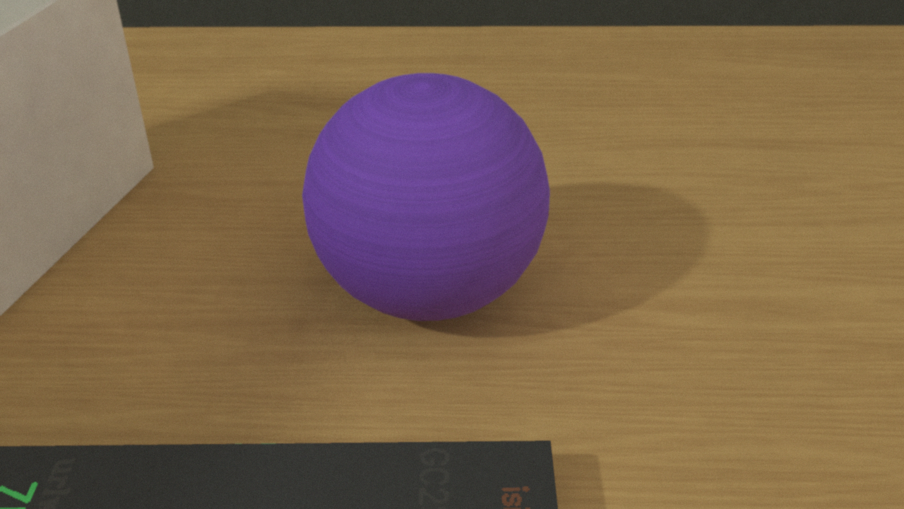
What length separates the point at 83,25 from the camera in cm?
30.0

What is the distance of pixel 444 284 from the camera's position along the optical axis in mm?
247

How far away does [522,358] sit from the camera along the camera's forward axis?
10.52 inches

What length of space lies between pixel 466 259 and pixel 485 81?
17.4 centimetres

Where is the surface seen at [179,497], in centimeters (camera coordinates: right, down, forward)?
(-5.9, 5.3, 21.6)

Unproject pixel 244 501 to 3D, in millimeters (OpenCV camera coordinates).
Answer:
(-45, 53, 215)

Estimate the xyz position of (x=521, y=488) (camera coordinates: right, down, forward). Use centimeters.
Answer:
(1.5, 5.1, 21.6)

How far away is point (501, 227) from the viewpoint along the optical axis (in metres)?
0.24

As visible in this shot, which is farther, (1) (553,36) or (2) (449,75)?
(1) (553,36)

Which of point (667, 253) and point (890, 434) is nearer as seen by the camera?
point (890, 434)

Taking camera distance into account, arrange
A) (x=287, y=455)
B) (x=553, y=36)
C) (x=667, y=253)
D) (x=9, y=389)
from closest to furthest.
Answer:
(x=287, y=455) < (x=9, y=389) < (x=667, y=253) < (x=553, y=36)

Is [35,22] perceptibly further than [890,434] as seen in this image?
Yes

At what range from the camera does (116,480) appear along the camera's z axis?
0.722 feet

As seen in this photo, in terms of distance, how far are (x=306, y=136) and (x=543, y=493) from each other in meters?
0.20

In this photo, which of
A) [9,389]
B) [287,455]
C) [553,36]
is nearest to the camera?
[287,455]

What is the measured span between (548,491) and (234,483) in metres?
0.07

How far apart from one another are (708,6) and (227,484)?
0.48 m

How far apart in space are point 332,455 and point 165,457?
38 millimetres

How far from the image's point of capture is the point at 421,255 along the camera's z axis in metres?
0.24

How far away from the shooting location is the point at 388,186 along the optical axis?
238mm

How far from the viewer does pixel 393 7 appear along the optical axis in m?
0.61

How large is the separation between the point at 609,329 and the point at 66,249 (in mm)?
169

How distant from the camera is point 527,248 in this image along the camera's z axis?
256 mm
